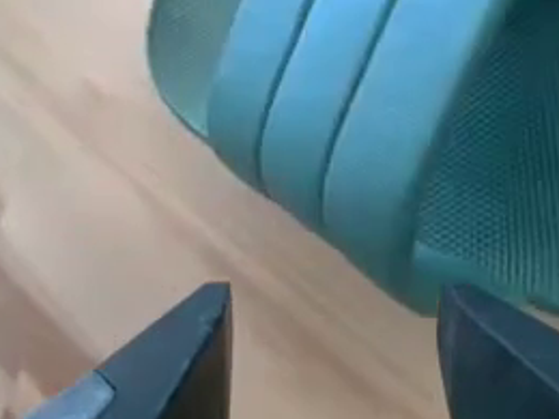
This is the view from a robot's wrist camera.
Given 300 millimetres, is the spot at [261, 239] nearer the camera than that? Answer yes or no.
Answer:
yes
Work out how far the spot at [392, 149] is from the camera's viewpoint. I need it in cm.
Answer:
13 centimetres
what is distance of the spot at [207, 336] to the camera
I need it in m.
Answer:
0.08 metres
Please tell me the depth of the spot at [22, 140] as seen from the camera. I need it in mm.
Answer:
308 millimetres
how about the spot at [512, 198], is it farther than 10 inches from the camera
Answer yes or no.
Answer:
no
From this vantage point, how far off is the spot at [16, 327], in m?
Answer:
0.32 metres
